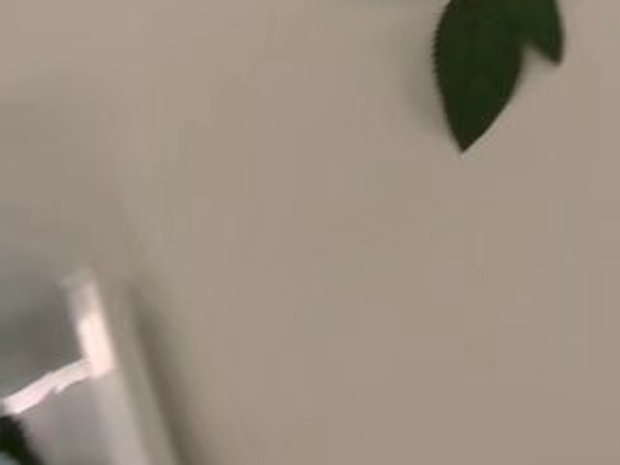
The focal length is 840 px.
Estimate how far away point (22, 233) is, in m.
0.371
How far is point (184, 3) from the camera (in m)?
0.411
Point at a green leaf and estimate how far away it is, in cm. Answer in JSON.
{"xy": [478, 58], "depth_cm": 38.8}
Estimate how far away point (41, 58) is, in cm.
40.2
